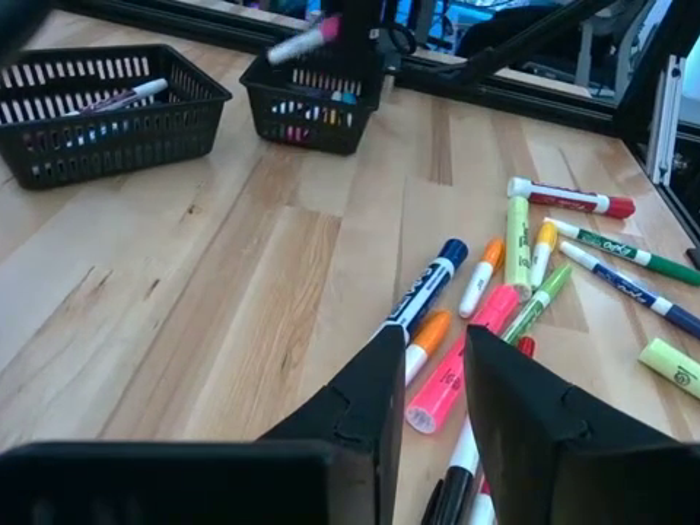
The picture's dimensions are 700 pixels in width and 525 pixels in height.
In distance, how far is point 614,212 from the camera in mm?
410

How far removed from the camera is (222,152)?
39.8cm

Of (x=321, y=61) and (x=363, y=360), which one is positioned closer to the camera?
(x=363, y=360)

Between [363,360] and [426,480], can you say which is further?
[426,480]

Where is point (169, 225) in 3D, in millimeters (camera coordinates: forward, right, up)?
(320, -117, 24)

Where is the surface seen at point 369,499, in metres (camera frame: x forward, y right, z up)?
(0.053, 0.002, -0.027)

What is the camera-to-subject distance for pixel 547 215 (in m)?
0.40

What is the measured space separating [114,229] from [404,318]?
0.626 feet

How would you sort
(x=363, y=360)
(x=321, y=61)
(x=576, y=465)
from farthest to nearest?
(x=321, y=61)
(x=363, y=360)
(x=576, y=465)

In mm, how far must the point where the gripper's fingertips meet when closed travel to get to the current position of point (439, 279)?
187

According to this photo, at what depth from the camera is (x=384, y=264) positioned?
320 millimetres

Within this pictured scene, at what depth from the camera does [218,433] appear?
0.709 ft

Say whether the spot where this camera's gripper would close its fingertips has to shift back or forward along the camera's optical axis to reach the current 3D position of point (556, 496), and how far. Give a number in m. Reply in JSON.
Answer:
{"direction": "back", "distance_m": 0.050}

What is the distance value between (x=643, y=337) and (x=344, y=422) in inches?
12.25

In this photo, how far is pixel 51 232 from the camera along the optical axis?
30.0 cm

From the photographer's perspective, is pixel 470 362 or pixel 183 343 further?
pixel 183 343

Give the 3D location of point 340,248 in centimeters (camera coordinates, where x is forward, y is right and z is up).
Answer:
(32.6, -0.6, 0.9)

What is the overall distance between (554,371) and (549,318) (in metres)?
0.04

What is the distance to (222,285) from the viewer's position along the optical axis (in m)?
0.29

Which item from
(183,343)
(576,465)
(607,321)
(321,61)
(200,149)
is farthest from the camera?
(321,61)

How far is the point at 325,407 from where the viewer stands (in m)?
0.07

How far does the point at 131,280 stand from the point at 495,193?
298mm

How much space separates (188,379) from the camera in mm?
235

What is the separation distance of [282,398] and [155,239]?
0.463 feet

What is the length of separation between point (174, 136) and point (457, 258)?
22.2 cm

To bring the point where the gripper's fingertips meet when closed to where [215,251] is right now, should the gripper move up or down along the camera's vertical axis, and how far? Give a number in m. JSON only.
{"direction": "up", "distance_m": 0.027}

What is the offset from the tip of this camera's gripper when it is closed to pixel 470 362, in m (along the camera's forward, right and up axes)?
(-0.012, 0.005, -0.001)
